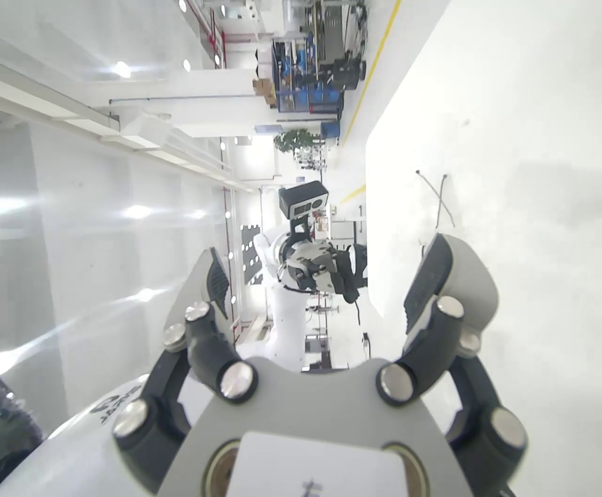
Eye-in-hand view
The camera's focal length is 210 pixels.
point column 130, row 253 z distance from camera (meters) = 6.45
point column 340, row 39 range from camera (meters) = 3.58
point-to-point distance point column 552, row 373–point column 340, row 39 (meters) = 4.82
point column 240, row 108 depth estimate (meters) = 5.33
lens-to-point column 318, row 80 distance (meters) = 4.14
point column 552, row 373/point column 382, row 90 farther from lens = point column 382, row 90
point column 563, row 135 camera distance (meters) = 0.17
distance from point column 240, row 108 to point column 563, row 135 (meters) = 6.40
